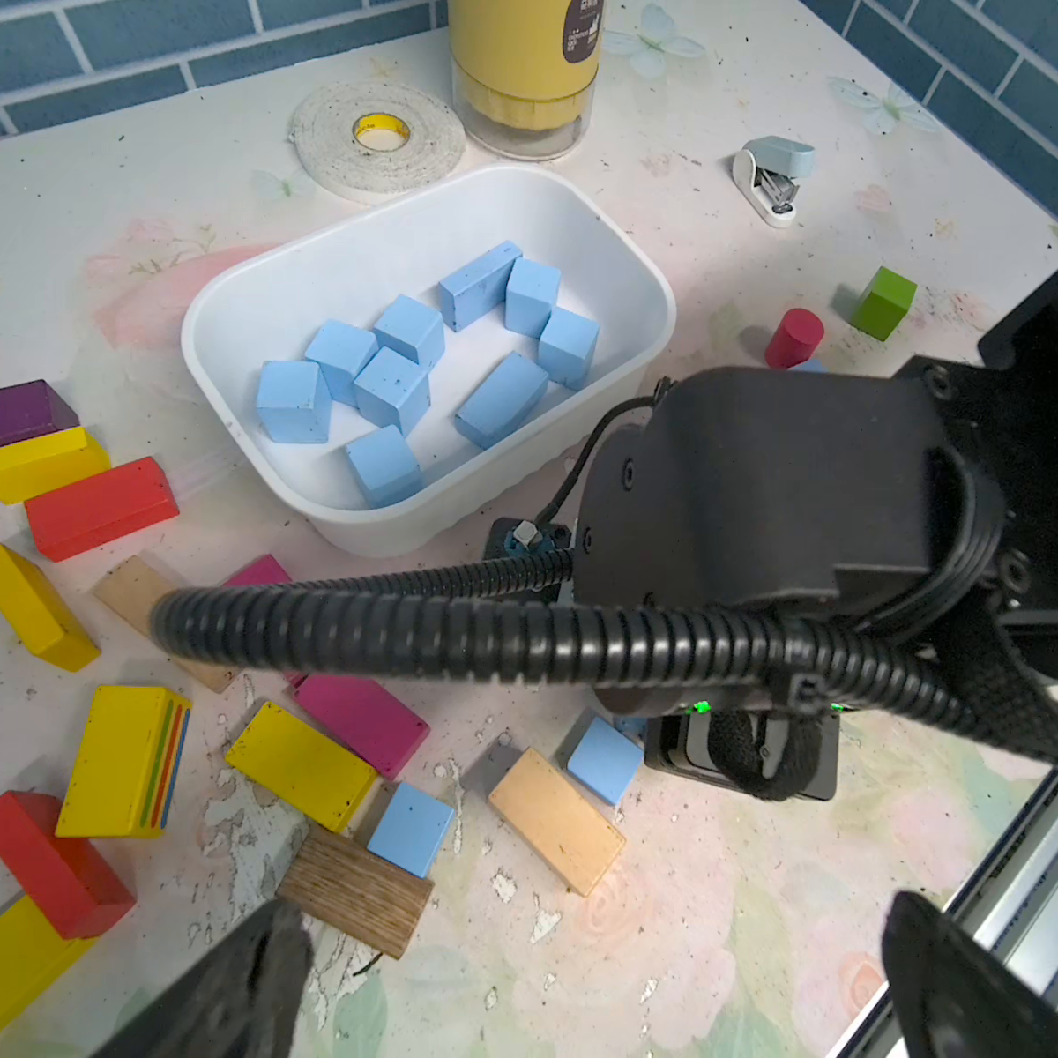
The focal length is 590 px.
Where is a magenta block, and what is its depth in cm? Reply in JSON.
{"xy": [361, 725], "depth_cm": 27.9}
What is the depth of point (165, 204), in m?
0.399
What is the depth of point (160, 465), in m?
0.328
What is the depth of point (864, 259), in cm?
49.4
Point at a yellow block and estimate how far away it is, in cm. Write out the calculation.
Pixel: (300, 763)
Opposite edges: (245, 729), (360, 805)
Span in pixels = √((360 - 245)² + (805 - 729)²) = 138 px
True span ≈ 6.3 cm
Depth = focal length × true span / span in pixels = 590 × 6.3 / 138 = 26.9 cm
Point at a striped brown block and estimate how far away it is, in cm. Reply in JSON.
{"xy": [353, 892], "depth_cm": 25.2}
